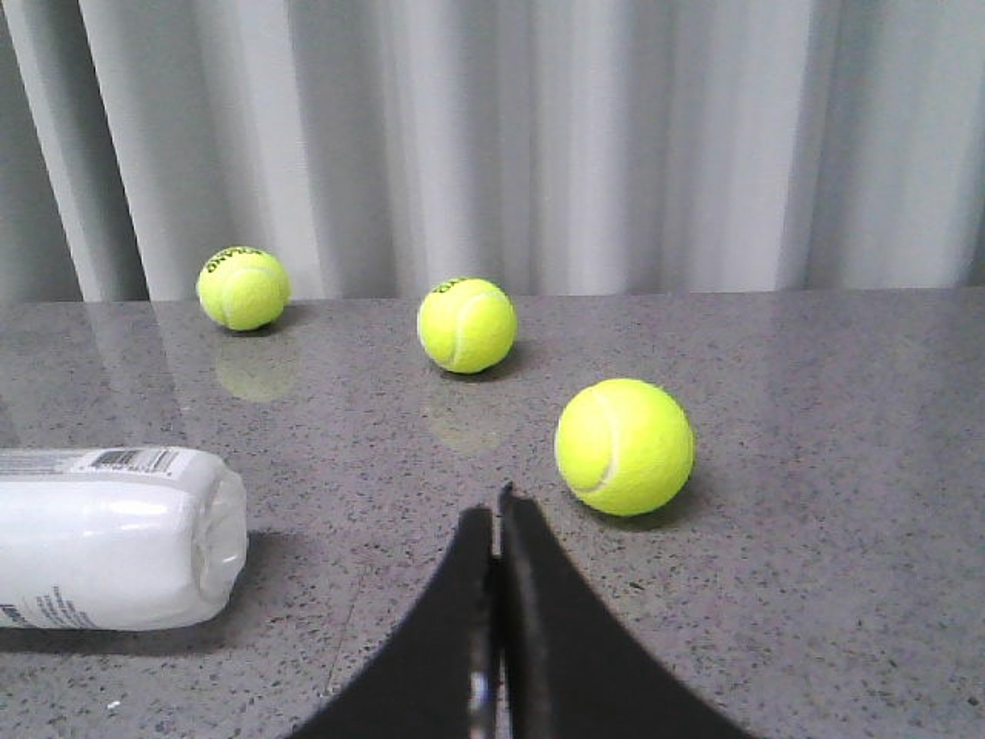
**Question:** In the real world, how wide is the tennis ball at pixel (624, 439) (inches)? Format: JSON
**Answer:** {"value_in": 2.6}

**Question:** In this picture, how far from the camera is the yellow ball at pixel (243, 285) (inches)? Format: JSON
**Answer:** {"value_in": 23.1}

